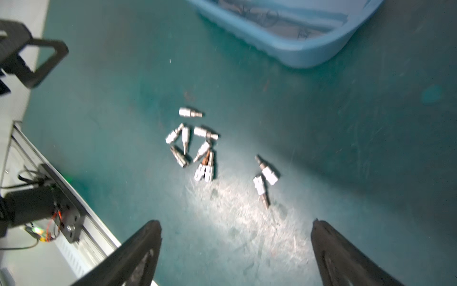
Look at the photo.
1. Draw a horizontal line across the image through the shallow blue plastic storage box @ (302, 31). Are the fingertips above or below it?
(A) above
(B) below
B
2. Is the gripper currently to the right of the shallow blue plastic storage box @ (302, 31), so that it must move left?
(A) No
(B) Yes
A
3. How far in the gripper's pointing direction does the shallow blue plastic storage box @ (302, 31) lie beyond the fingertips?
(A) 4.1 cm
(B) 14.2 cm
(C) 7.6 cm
B
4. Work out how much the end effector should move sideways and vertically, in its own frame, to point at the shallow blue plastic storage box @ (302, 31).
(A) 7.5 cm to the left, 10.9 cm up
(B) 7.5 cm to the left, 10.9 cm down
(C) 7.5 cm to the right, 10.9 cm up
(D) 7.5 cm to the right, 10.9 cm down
C
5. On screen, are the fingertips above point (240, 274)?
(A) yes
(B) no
A
